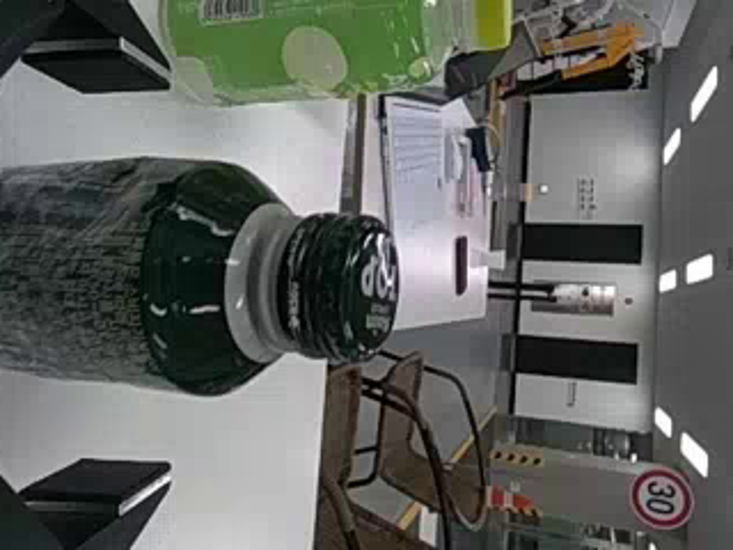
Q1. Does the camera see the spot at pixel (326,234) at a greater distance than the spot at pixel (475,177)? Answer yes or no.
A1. No.

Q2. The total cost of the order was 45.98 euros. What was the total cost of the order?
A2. 45.98 euros.

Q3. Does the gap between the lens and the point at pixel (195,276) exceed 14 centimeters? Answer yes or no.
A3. No.

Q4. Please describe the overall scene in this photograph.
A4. The photograph shows an indoor workspace, with the view turned on its side. Two bottles stand on a white surface in the foreground, between the dark fingers of a gripper. Behind them are another table with items on it, brown chairs, a robotic arm with orange parts, and a ceiling with bright lights.

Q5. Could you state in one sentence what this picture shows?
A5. The picture shows a dark bottle and a green bottle on a white table in an indoor workspace, seen sideways from a gripper-mounted camera.

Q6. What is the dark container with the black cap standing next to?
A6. A green bottle with a yellow cap.

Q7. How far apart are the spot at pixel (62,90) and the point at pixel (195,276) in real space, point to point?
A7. 12.4 centimeters.

